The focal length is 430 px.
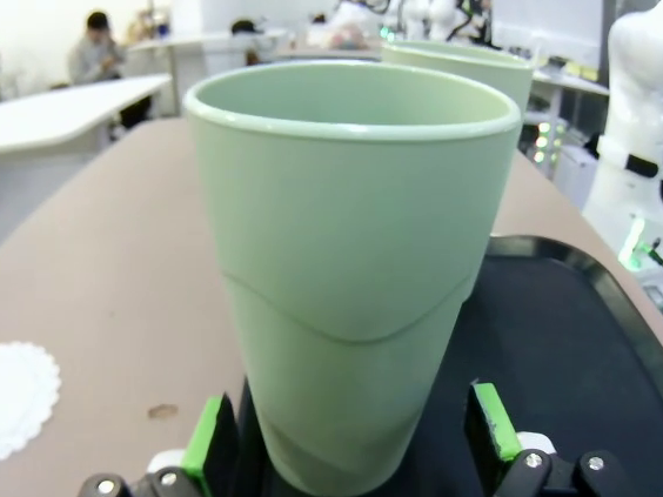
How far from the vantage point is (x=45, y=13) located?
3.12 meters

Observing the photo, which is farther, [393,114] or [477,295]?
[477,295]

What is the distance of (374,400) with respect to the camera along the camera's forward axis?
0.400 ft

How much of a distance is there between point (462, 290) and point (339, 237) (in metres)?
0.05

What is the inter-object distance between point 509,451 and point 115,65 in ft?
11.99

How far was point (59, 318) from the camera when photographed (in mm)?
256

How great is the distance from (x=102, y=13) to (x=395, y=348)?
3608 millimetres

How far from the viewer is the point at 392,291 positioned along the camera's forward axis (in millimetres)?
96

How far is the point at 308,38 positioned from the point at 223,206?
6.698 feet

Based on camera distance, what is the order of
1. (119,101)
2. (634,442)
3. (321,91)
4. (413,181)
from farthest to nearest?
(119,101) → (634,442) → (321,91) → (413,181)

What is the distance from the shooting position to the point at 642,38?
0.42m

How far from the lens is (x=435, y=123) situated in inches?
5.46

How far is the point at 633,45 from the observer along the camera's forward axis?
447 mm

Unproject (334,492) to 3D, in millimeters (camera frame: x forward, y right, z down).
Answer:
(162, 2, 103)

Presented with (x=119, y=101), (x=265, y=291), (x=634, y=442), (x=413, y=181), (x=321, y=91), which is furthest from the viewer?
(x=119, y=101)

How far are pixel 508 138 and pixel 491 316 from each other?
0.20 meters

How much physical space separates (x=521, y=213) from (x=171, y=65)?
11.403ft

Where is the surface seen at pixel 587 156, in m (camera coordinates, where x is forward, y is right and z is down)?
(1.857, 1.274, -0.463)

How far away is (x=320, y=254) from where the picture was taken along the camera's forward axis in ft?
0.29

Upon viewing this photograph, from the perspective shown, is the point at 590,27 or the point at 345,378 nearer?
the point at 345,378

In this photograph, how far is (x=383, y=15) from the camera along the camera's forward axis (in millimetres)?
1867

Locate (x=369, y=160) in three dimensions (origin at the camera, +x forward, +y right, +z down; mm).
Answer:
(76, 7, -16)

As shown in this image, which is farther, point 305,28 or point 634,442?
point 305,28
